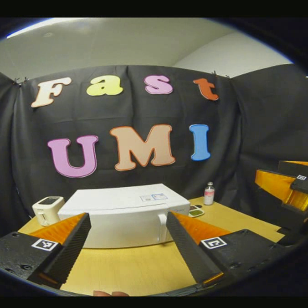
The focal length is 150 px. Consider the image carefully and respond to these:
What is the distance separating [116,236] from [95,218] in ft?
0.321

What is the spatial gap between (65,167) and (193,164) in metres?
0.772

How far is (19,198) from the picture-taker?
60.3 centimetres

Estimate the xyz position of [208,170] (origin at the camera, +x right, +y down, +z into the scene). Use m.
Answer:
(0.342, 0.109, 0.856)

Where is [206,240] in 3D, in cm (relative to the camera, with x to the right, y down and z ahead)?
(3.8, 6.4, 7.7)

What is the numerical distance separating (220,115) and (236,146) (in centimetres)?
25.1

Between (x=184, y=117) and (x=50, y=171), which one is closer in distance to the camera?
(x=50, y=171)

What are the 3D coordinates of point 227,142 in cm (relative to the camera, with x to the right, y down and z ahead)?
(47.4, -8.4, 84.4)

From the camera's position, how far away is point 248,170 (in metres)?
0.801

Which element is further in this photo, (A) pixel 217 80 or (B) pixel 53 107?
(A) pixel 217 80

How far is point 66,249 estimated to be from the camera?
6.2 cm

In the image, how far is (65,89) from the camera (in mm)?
691

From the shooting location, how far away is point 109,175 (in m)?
0.778

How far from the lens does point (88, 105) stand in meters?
0.737

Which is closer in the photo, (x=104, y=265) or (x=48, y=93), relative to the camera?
(x=104, y=265)

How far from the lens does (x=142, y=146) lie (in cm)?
82.5

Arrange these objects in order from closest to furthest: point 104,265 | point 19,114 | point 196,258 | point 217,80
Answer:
1. point 196,258
2. point 104,265
3. point 19,114
4. point 217,80

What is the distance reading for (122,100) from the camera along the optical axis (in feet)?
2.594

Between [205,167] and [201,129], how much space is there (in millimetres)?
264

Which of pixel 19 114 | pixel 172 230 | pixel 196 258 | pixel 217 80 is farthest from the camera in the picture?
pixel 217 80

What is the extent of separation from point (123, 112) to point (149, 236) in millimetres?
720

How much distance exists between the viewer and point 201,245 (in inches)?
2.92

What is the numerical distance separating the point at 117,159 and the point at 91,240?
1.705 feet
